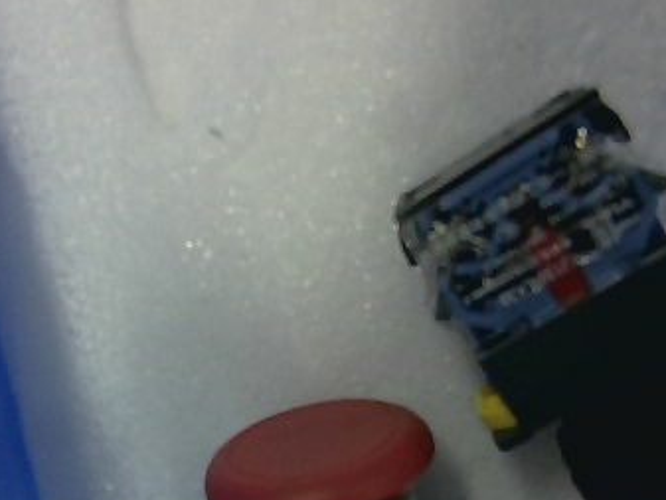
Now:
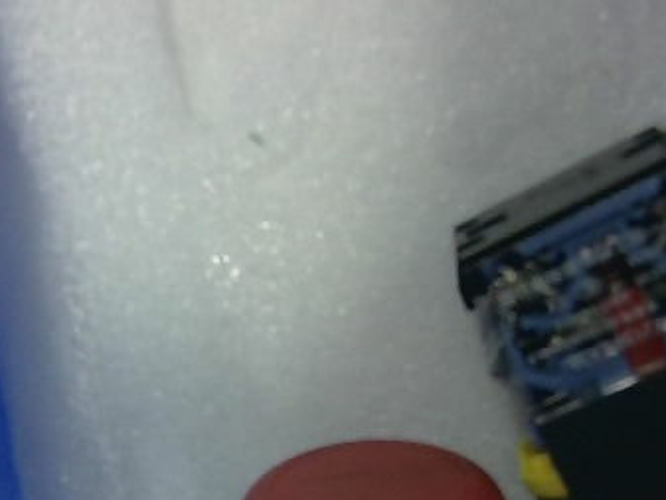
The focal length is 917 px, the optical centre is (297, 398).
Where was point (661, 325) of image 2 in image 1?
[577, 259]
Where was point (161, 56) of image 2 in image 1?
[125, 68]
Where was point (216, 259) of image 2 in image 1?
[190, 245]
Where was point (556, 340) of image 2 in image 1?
[487, 282]
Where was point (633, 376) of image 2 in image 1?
[559, 308]
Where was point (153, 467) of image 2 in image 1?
[150, 440]
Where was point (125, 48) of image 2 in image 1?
[94, 64]
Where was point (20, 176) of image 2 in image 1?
[11, 186]
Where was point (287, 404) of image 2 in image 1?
[265, 372]
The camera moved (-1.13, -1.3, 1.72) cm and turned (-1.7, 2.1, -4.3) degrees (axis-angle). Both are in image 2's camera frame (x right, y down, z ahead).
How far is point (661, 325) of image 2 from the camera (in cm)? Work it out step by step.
Match in image 1: (577, 259)
Lens distortion: small
Without the rotation = (577, 259) rotated by (1.7, -2.1, 4.3) degrees = (552, 253)
Parallax in x = 552 − 661 = -109 px
Pixels from centre = 552 − 297 = 255 px
Depth = (focal length × move right − pixels from centre × move ahead) ÷ parallax = (917 × (-1.13) − 255 × 1.72) ÷ (-109) = (-1036.21 − 438.6) ÷ (-109) = -1474.81 ÷ (-109) = 13.5 cm
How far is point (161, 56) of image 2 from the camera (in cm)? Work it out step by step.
Match in image 1: (125, 68)
Lens distortion: small
Without the rotation = (125, 68) rotated by (1.7, -2.1, 4.3) degrees = (115, 21)
Parallax in x = 115 − 161 = -46 px
Pixels from centre = 115 − 297 = -182 px
Depth = (focal length × move right − pixels from centre × move ahead) ÷ parallax = (917 × (-1.13) − (-182) × 1.72) ÷ (-46) = (-1036.21 − (-313.04)) ÷ (-46) = -723.17 ÷ (-46) = 15.7 cm
